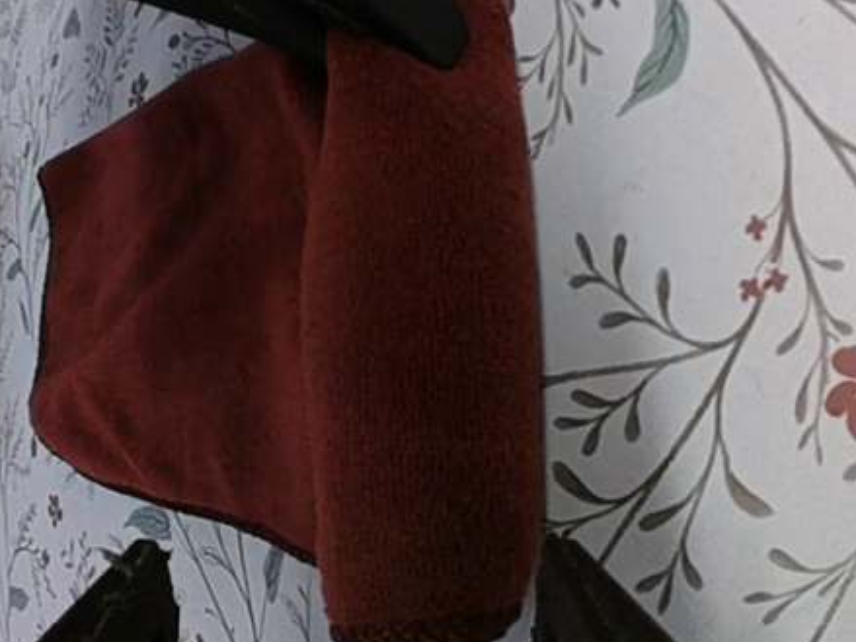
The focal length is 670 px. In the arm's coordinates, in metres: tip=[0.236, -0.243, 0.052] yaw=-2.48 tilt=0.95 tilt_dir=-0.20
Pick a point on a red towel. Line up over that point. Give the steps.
Red towel: at (270, 198)
Where the gripper would land: (380, 567)
Error right in the image ≈ -0.069 m
Error up in the image ≈ 0.082 m
Image right, in the arm's axes = (cos(yaw), sin(yaw)) = (cos(-2.48), sin(-2.48)) = (-0.789, -0.614)
Image up, in the arm's axes = (-sin(yaw), cos(yaw)) = (0.614, -0.789)
Move = error right × image right + error up × image up = -0.069 × (-0.789, -0.614) + 0.082 × (0.614, -0.789) = (0.105, -0.022) m
New position = tip + move = (0.236, -0.243) + (0.105, -0.022) = (0.341, -0.265) m
Distance to move = √(0.105² + (-0.022)²) = 0.107 m
Lined up before moving (within 0.02 m)? 0.107 ≥ 0.02, so no
